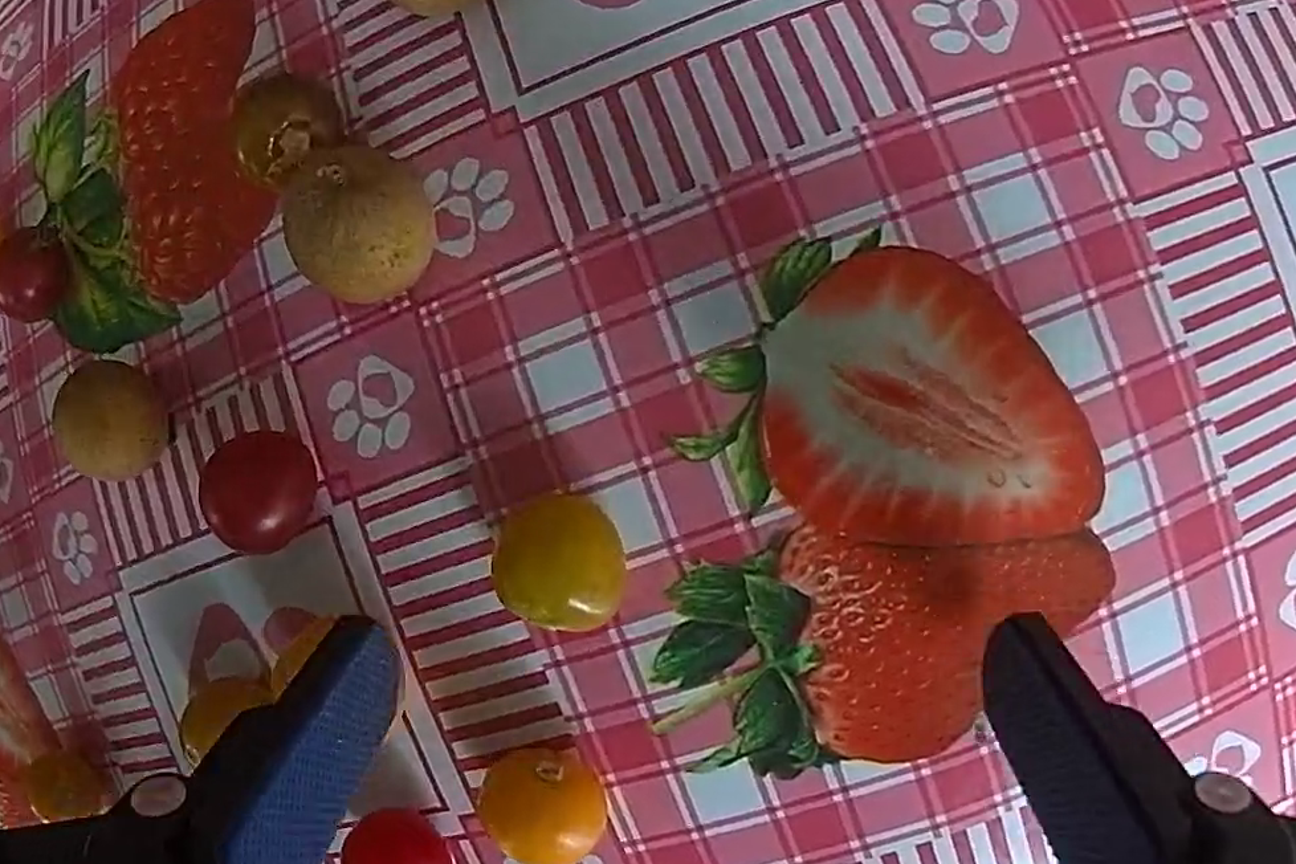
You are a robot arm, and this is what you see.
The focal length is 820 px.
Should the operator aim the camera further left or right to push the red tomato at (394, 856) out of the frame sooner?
right
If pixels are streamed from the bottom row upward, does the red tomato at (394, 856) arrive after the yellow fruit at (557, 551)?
no
